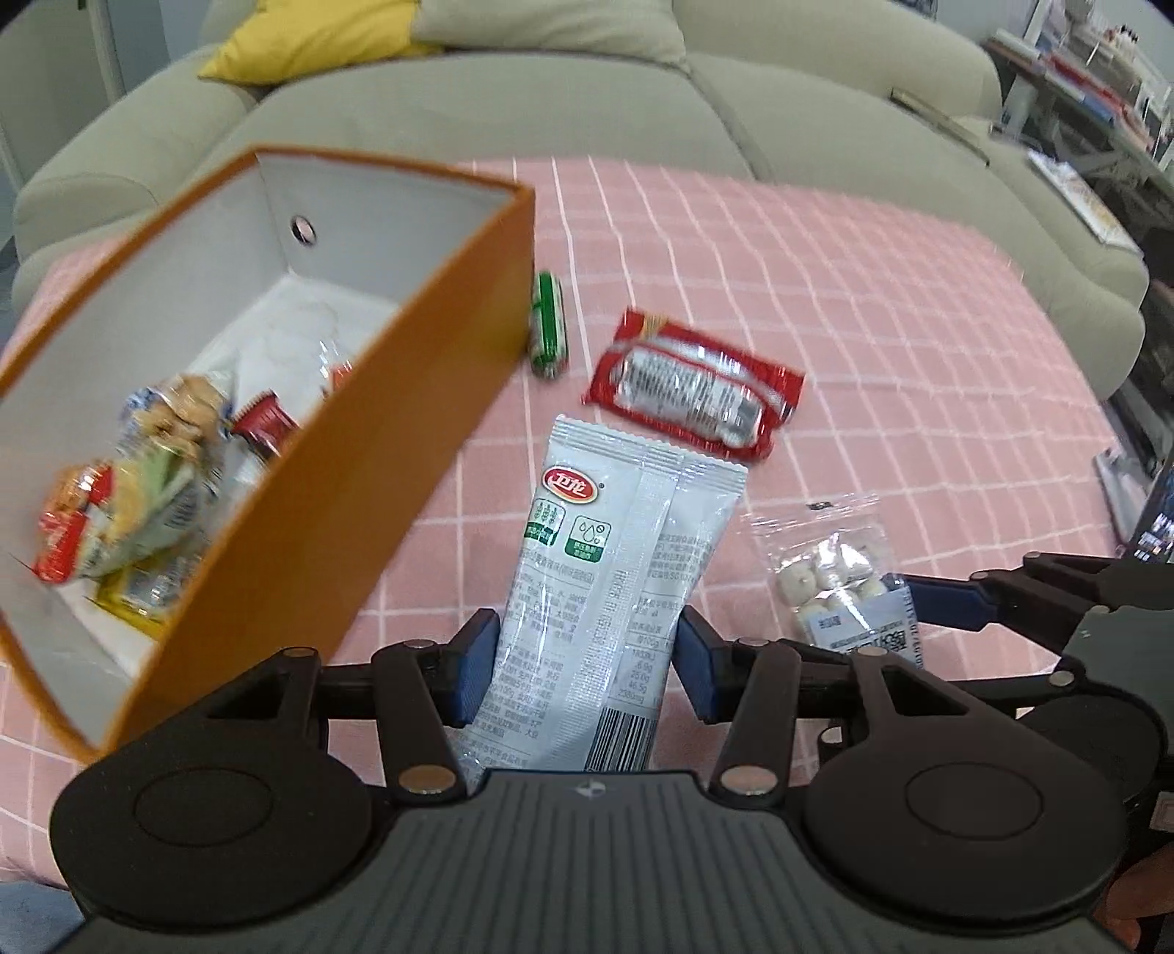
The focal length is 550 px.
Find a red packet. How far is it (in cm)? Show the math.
Pixel: (662, 376)
Edge pixels: (605, 351), (781, 423)
Apparent size = √((781 - 605)² + (423 - 351)²) = 190 px
Actual size ≈ 11.3 cm
Depth = focal length · actual size / apparent size = 550 · 11.3 / 190 = 32.7 cm
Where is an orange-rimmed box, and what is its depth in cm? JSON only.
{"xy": [425, 243], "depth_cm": 28.6}
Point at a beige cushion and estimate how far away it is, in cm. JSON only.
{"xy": [470, 104], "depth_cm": 52.4}
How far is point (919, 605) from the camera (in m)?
0.18
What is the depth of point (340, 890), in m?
0.04
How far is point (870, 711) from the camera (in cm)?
7.0
